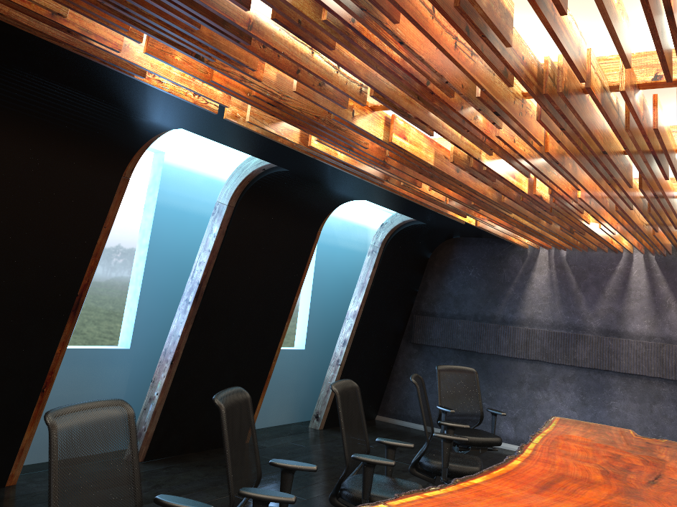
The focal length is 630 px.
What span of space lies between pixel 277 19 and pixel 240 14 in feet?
0.70

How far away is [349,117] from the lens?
3.95 meters

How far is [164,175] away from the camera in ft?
24.1

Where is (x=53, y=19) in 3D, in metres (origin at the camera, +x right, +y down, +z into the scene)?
(-1.33, -1.08, 2.81)

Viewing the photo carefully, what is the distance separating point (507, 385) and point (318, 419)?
2855 millimetres

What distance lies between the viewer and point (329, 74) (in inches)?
128

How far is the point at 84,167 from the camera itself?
5.11 metres

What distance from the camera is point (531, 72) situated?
3.05 metres

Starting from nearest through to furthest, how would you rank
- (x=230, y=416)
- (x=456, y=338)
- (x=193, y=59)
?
(x=193, y=59), (x=230, y=416), (x=456, y=338)

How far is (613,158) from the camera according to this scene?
4.21 meters

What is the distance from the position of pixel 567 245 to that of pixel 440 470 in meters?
4.75

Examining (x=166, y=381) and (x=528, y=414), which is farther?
(x=528, y=414)

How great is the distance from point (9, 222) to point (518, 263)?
7.34 metres

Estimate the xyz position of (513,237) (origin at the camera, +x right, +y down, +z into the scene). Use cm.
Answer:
(238, -23, 862)

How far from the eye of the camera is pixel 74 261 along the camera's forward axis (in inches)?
211

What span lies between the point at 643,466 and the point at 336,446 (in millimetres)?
4224

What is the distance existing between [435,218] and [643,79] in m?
5.27

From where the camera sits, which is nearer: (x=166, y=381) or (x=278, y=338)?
(x=166, y=381)

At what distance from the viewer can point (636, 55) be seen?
10.7 ft

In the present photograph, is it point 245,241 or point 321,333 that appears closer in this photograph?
point 245,241

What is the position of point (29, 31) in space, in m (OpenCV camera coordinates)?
(-1.53, -1.09, 3.00)

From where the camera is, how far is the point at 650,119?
3.70 meters

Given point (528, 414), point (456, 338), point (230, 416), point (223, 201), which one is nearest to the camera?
point (230, 416)
